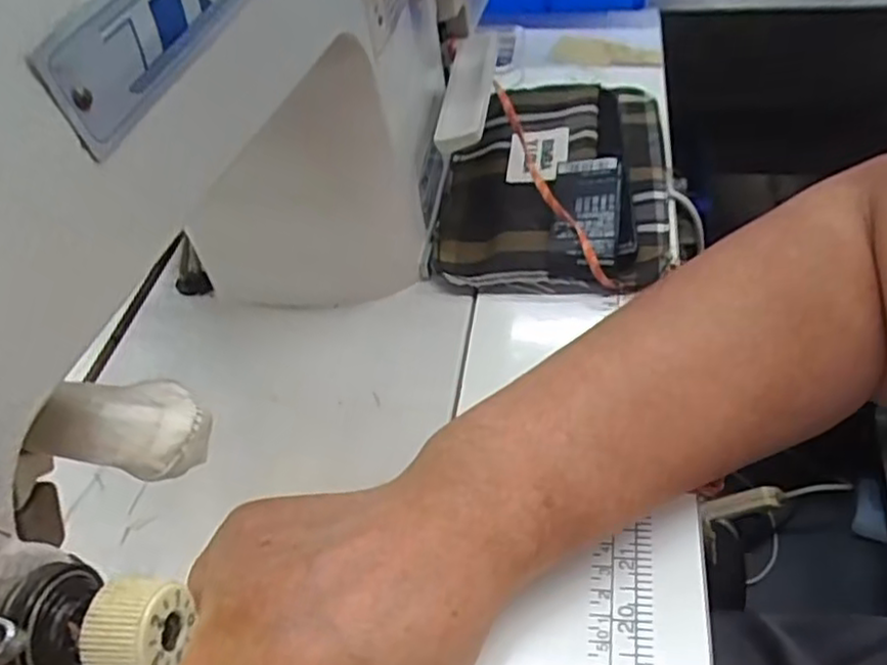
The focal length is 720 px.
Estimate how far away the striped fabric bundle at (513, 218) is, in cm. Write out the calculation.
Endpoints: (439, 199), (672, 199)
Physical size ~ 13.6 cm
Size in pixels = 672 - 439 = 233 px
Distance = focal length * physical size / size in pixels = 720 * 13.6 / 233 = 42.0 cm
